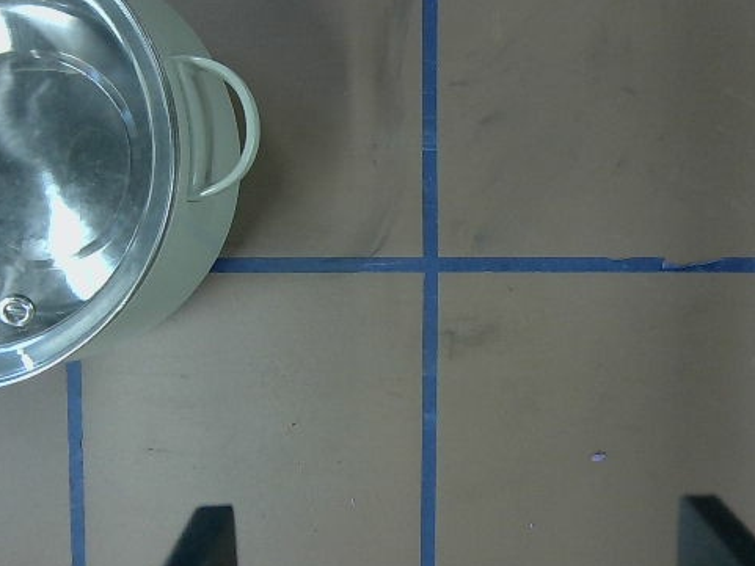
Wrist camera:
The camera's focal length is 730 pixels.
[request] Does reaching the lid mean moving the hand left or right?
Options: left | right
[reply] left
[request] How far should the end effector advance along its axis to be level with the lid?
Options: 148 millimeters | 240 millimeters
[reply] 240 millimeters
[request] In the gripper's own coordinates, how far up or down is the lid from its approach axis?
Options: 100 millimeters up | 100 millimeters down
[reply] 100 millimeters up
